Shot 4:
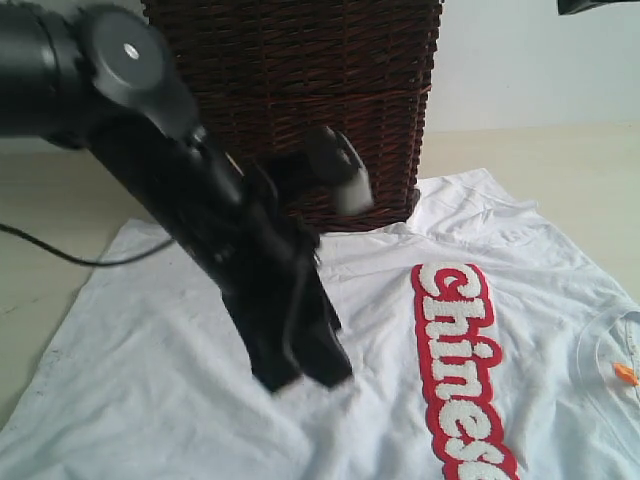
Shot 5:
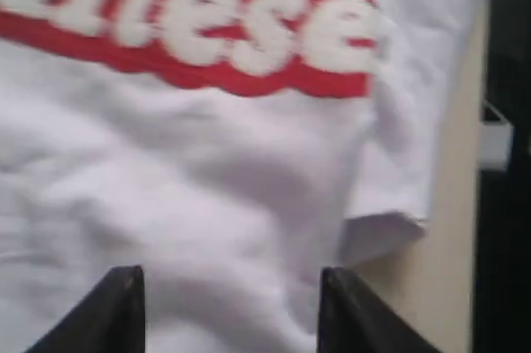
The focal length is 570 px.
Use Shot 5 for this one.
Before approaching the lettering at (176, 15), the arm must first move 3 cm left and 4 cm up.
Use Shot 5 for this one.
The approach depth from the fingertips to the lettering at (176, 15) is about 16 cm.
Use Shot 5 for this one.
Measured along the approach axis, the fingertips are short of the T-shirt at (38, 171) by 12 cm.
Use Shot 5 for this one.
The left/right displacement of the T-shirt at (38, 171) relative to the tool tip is 8 cm left.
